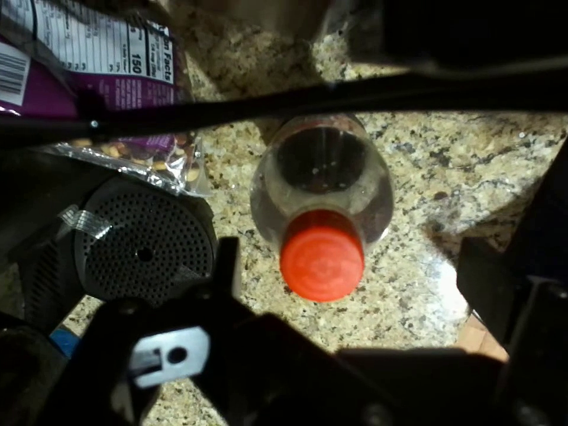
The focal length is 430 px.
How much depth separates pixel x=167, y=76 from pixel x=208, y=30? [inches]
Answer: ~1.8 inches
Guess how far the perforated drip tray @ x=142, y=242 is from the lens. [inches]
Answer: ~13.7 inches
what is distance of pixel x=345, y=336 to the camera
[inches]
Answer: ~16.5 inches
Which of pixel x=465, y=332 and pixel x=481, y=126 is the camera farther from?
Answer: pixel x=465, y=332
What's the distance from my viewpoint to pixel x=354, y=295? [inches]
Answer: ~15.9 inches
